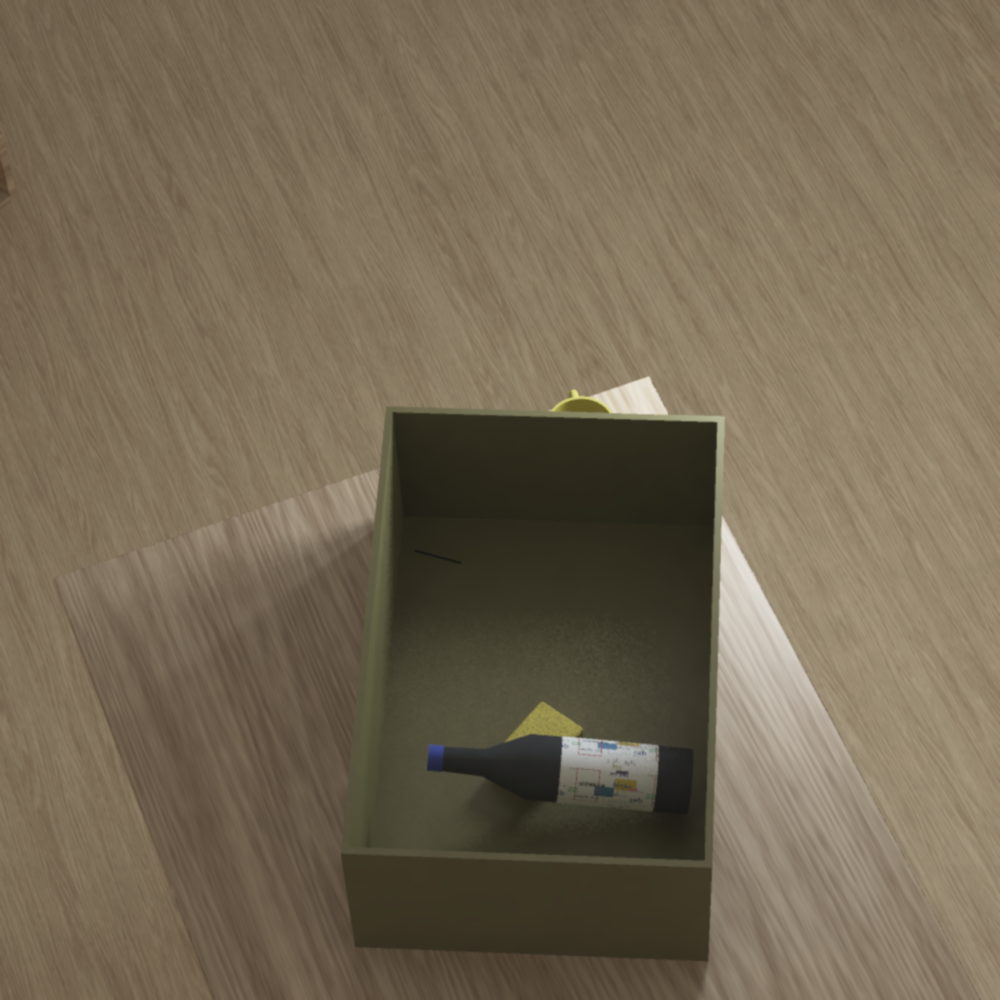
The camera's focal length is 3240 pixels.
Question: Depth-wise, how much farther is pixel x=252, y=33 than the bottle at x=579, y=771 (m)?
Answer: about 2.08 m

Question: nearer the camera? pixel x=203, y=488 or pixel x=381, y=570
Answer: pixel x=381, y=570

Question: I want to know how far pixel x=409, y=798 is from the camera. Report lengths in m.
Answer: about 3.77 m

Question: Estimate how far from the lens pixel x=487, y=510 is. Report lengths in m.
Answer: about 3.98 m

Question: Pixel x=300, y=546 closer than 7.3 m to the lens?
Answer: yes

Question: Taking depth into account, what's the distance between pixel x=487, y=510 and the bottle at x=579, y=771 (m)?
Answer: about 0.44 m

